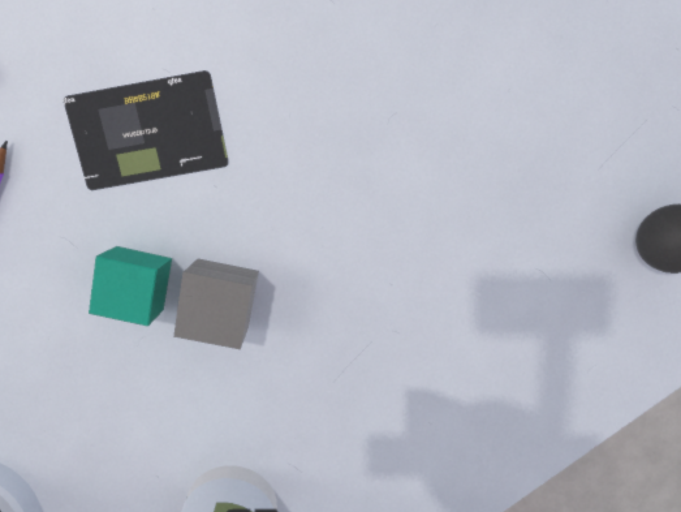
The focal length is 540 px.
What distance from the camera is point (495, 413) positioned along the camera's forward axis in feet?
1.185

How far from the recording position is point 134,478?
0.359 metres

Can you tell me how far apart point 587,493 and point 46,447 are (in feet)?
4.031

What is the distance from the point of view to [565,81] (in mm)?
323

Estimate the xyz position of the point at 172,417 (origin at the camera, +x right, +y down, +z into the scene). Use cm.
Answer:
(-11.2, 10.8, 35.1)

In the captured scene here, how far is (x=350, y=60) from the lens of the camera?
1.033 feet

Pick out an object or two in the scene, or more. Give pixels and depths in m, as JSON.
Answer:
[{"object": "cube", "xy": [215, 304], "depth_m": 0.299}, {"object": "ball", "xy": [677, 239], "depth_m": 0.305}, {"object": "card", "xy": [147, 130], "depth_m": 0.316}, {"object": "block", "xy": [129, 285], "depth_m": 0.298}]

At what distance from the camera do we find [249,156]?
322mm

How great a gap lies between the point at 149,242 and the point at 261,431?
14.4 cm

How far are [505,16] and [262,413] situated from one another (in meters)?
0.279

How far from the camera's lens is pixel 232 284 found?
29.7cm

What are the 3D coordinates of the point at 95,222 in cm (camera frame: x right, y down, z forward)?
(-14.8, -2.0, 32.5)

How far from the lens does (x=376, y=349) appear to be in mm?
349

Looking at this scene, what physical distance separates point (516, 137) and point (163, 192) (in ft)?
0.690

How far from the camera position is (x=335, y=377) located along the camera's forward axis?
35.1 cm
